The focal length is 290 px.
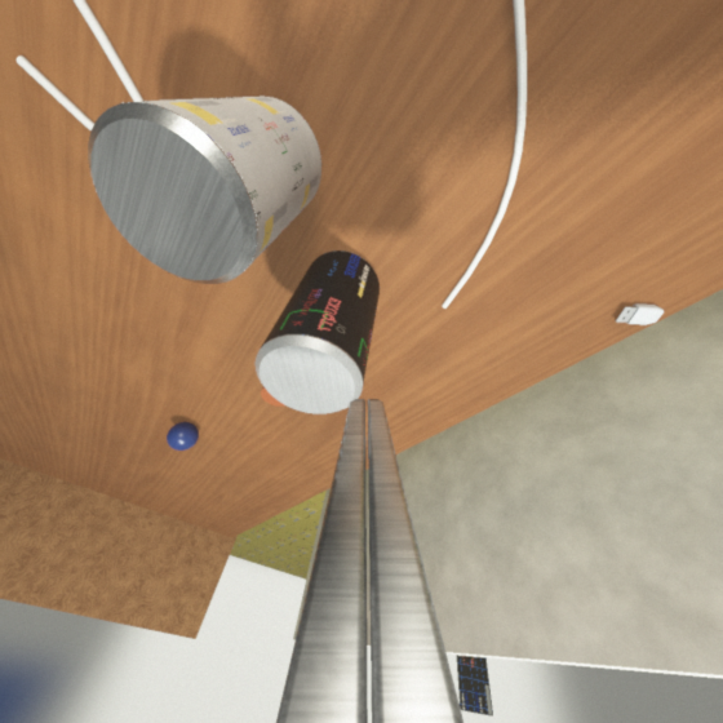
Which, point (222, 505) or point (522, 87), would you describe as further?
point (222, 505)

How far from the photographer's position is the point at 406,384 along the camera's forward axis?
1.112ft

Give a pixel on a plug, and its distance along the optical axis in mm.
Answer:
(638, 314), 236 mm

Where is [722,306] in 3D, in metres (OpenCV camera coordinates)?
(0.560, -0.085, 0.456)

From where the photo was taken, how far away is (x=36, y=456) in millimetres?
654

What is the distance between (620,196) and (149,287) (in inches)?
15.69

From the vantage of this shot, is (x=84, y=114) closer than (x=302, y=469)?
Yes

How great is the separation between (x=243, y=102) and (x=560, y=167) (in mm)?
189

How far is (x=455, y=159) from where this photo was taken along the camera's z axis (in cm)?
19.1

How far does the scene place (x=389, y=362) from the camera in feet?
1.048

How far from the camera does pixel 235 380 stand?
377 mm

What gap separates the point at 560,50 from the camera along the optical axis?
6.07 inches

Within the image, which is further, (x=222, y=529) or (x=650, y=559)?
(x=222, y=529)

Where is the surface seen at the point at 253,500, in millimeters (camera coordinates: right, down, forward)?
(-241, 310, 655)

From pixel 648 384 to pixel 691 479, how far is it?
0.512 feet

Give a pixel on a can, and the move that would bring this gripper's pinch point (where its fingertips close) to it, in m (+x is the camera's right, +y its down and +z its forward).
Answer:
(323, 336), offset (-0.023, -0.033, 0.031)

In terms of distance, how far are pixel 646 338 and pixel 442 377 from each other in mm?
462

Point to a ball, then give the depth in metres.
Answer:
(182, 435), 0.433 metres

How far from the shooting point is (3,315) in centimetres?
35.3

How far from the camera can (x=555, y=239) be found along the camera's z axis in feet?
0.706
